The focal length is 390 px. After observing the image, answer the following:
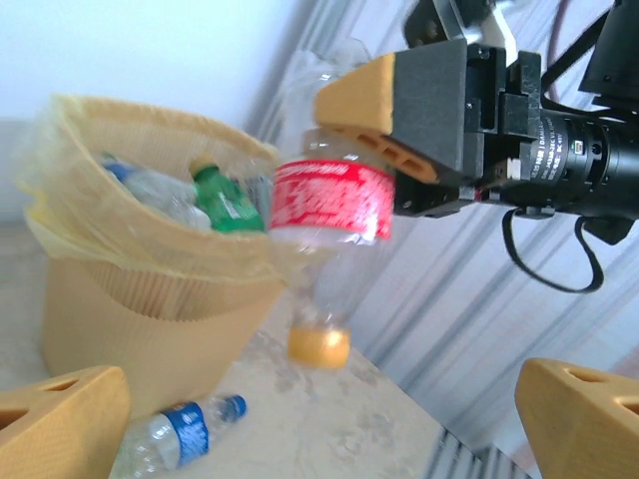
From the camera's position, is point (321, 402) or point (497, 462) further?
point (497, 462)

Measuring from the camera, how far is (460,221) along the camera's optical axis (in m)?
0.696

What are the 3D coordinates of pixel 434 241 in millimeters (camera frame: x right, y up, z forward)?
(222, -9, 724)

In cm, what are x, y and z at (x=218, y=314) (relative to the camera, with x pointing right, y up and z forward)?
(-9.3, -7.4, 37.2)

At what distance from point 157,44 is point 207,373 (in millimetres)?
516

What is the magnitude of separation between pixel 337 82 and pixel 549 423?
0.150 meters

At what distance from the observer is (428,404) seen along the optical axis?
0.774 m

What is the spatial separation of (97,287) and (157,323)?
0.196 feet

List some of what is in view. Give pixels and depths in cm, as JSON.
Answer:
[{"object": "red-labelled bottle", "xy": [329, 200], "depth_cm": 17.4}]

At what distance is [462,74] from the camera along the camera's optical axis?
167 millimetres

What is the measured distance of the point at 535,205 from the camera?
21.5 centimetres

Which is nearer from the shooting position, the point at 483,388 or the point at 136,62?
the point at 136,62

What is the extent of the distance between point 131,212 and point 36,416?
229mm

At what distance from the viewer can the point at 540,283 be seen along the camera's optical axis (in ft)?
2.118

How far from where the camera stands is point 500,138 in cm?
17.4

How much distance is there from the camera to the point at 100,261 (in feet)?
1.023

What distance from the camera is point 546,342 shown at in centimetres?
65.4

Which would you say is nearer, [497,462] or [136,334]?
[136,334]
